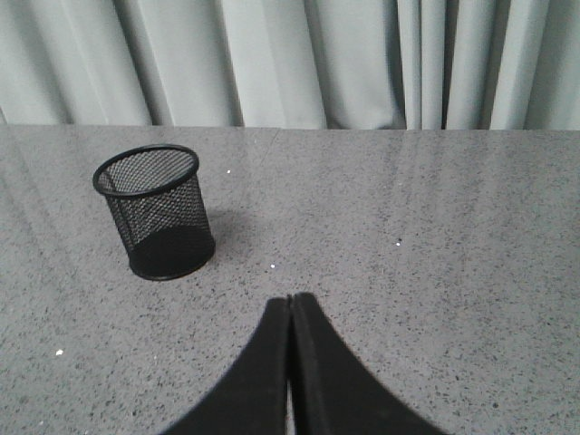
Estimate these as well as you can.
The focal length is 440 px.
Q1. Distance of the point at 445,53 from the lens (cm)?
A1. The camera is 61.4 cm from the point at 445,53.

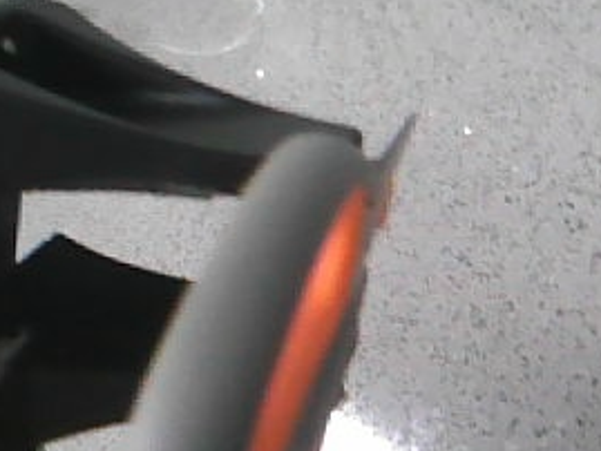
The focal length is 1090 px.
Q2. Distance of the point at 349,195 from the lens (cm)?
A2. The camera is 12.5 cm from the point at 349,195.

